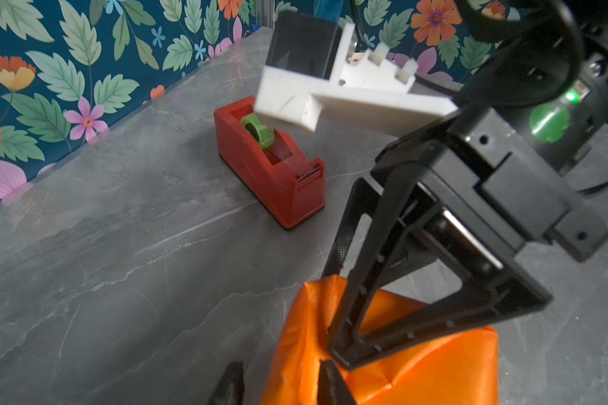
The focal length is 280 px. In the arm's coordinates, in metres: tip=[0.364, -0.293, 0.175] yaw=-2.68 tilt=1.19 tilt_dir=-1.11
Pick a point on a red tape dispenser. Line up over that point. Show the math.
Red tape dispenser: at (261, 153)
Where the gripper would land: (280, 387)
Offset right in the image ≈ -0.021 m
Offset up in the image ≈ 0.228 m
Image right, in the arm's axes = (cos(yaw), sin(yaw)) = (cos(-2.68), sin(-2.68)) = (-0.895, -0.445)
Image up, in the arm's axes = (-sin(yaw), cos(yaw)) = (0.445, -0.895)
Move = offset right · image right + offset up · image up = -0.021 · (-0.895, -0.445) + 0.228 · (0.445, -0.895) = (0.120, -0.195) m
New position = tip + move = (0.364, -0.293) + (0.120, -0.195) = (0.484, -0.488) m
Length of the move = √(0.120² + (-0.195)²) = 0.229 m
Lined up before moving (within 0.02 m)? 0.229 ≥ 0.02, so no
